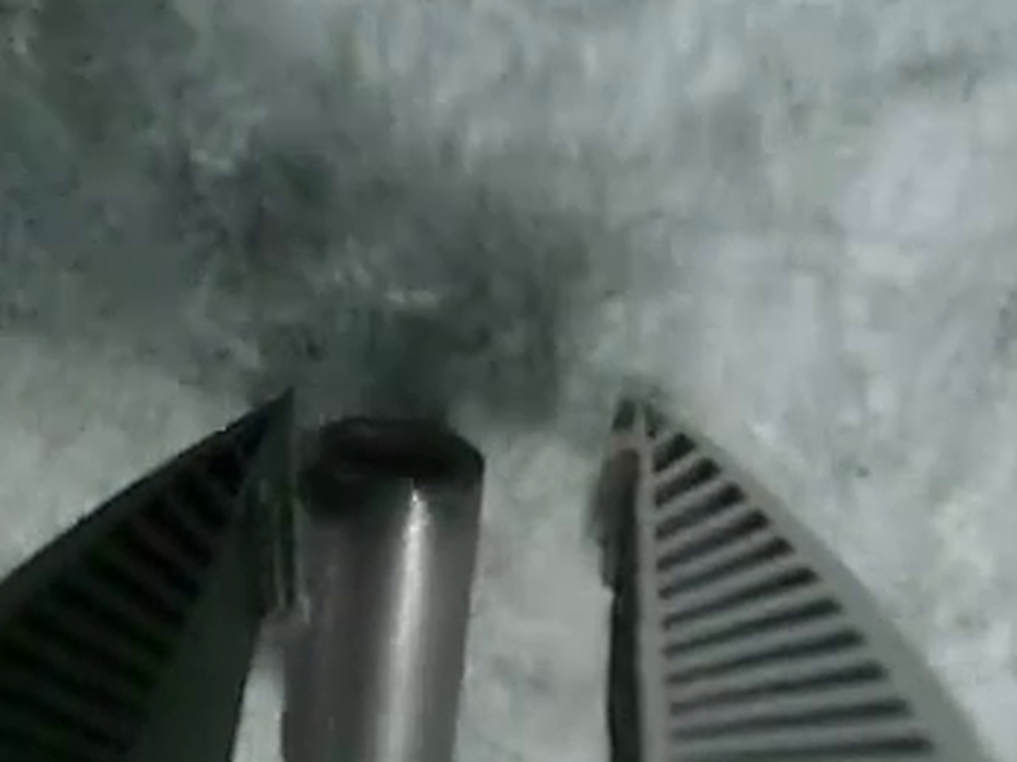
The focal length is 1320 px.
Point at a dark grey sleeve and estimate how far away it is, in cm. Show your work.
Location: (382, 611)
Endpoints: (298, 601), (467, 620)
Apparent size = √((467 - 298)² + (620 - 601)²) = 170 px
Physical size ≈ 1.5 cm
Depth = focal length · physical size / apparent size = 1320 · 1.5 / 170 = 11.6 cm
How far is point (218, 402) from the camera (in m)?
0.13
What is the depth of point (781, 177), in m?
0.12
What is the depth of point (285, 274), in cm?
12.8
